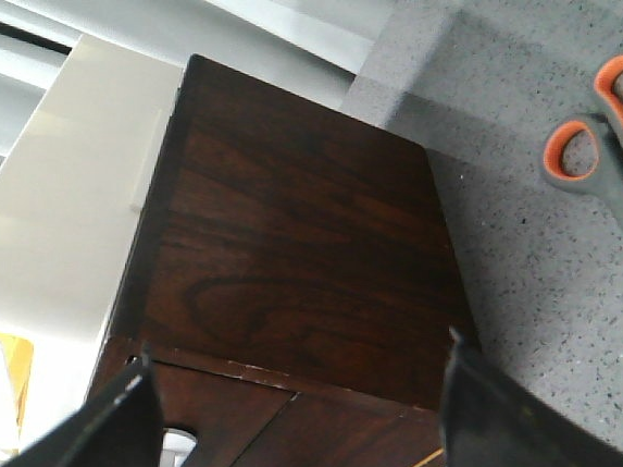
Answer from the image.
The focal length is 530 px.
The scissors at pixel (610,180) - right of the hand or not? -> Yes.
